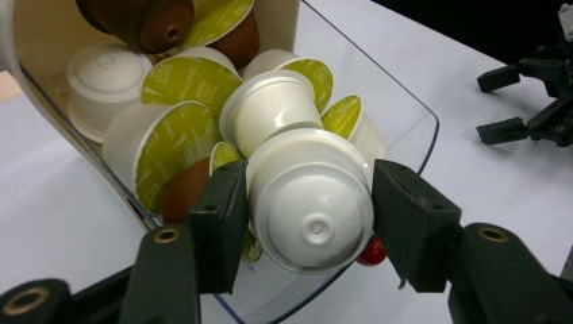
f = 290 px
Prompt: How far is point (189, 132) from me, looking through this camera, in cm? A rough figure will do. Digits only.
Response: 13

Prompt: Give the depth of point (110, 91) relative to the camera. (Unit: cm) A rough figure will do. Digits only.
Response: 13

Prompt: Checking: how far is point (189, 132) from point (318, 99), in cm? A rough figure will do. Digits only.
Response: 7

Prompt: Relative to the camera, is point (189, 249) nearer than point (160, 130)? True or false?
Response: true

Prompt: Quick one: point (500, 92) nearer the lens than point (384, 223)? True or false?
Response: false

Prompt: How far is point (318, 99) from me, looking through this camera, in cm? A rough figure will do. Digits only.
Response: 16

Prompt: Checking: how far is point (189, 249) from point (110, 91), in cm? A rough figure will do. Digits only.
Response: 11

